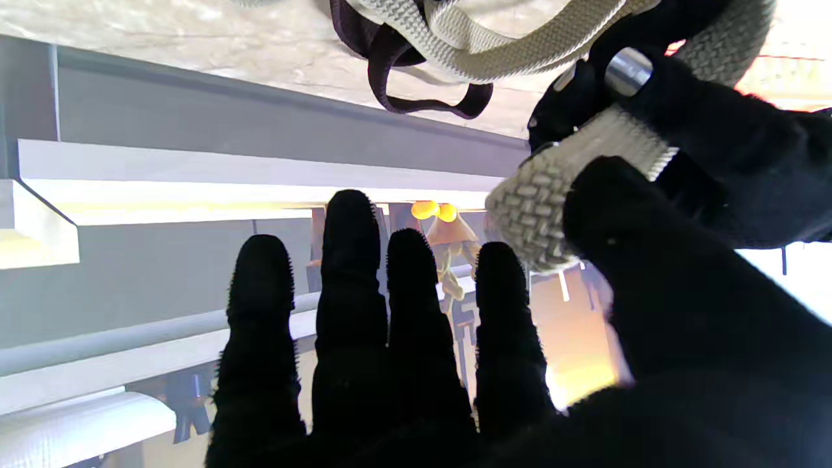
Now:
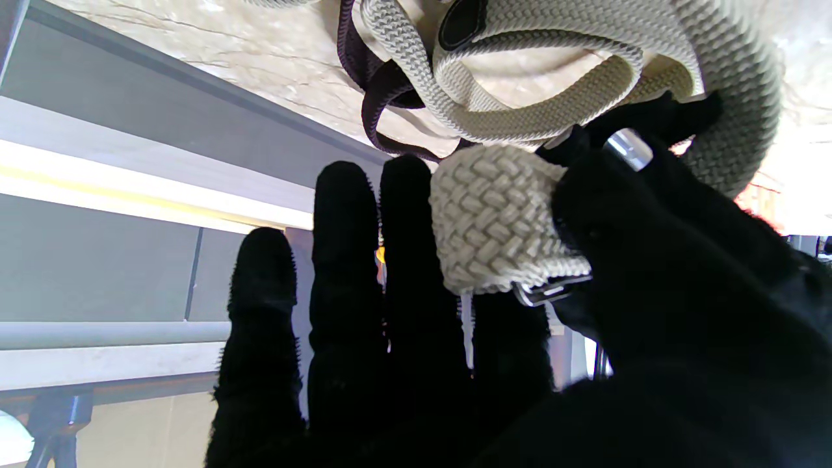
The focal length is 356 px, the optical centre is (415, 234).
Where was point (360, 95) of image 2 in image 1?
[363, 62]
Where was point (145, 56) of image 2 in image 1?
[162, 74]
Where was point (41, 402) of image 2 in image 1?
[171, 383]
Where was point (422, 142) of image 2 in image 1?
[432, 94]
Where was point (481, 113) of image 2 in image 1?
[483, 53]
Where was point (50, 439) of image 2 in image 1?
[186, 411]
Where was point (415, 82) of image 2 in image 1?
[413, 40]
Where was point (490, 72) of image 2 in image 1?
[484, 8]
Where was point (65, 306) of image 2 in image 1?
[165, 306]
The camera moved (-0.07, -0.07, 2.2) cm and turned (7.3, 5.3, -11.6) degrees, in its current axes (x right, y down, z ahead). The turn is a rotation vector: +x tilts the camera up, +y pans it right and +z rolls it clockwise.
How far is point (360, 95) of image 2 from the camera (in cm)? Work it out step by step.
Match in image 1: (363, 62)
Lens distortion: small
With the camera's turn undone = (363, 62) rotated by (-7.3, -5.3, 11.6) degrees = (363, 103)
Disparity in y = 103 − 95 = 8 px, too small to triangulate
Depth by eye ≈ 35.1 cm
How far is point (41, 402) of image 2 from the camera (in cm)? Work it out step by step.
Match in image 1: (171, 383)
Lens distortion: too large to triangulate
Depth by eye ≈ 24.4 cm
